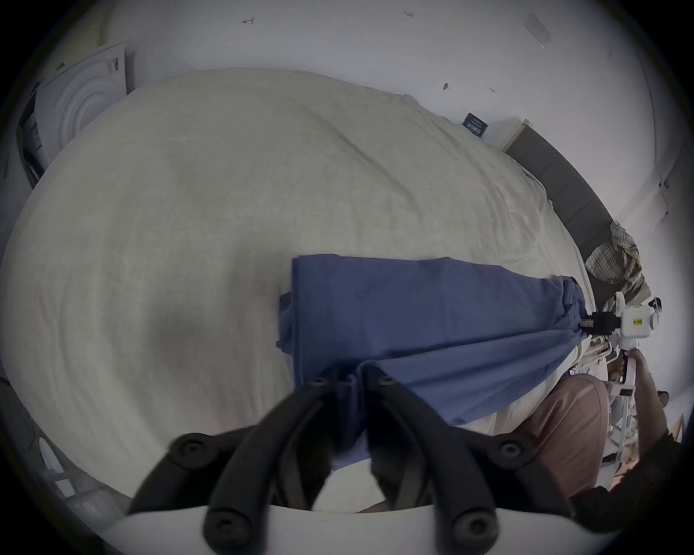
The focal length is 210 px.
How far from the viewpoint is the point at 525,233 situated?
34.7cm

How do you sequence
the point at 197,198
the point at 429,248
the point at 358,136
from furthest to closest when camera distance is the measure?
the point at 358,136 → the point at 429,248 → the point at 197,198

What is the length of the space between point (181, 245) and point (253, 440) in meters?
0.148

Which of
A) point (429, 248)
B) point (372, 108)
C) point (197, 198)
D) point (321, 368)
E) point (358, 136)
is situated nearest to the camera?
point (321, 368)

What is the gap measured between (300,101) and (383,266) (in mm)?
375

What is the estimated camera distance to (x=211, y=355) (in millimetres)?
105

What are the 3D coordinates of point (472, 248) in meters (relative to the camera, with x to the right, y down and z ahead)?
(0.162, -0.039, 0.233)

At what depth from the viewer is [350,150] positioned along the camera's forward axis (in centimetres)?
24.4

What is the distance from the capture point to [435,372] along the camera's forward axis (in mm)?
132

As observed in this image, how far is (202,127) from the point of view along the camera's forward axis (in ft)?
0.630

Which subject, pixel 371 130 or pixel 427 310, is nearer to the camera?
pixel 427 310

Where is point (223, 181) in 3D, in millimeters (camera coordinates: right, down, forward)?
(-120, -94, 163)

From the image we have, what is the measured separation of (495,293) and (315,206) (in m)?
0.219

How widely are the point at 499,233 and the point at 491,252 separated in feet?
0.260

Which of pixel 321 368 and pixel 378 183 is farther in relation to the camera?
pixel 378 183

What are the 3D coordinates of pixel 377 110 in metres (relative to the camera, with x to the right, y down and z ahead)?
(0.075, -0.419, 0.399)

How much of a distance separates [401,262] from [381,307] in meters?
0.051

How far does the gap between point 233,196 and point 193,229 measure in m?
0.048

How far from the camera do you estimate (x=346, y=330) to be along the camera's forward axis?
0.427ft

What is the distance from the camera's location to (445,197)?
0.875 ft

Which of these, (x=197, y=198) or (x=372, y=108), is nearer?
(x=197, y=198)

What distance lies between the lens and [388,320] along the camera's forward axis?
0.471 feet

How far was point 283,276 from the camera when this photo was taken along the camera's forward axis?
143 mm
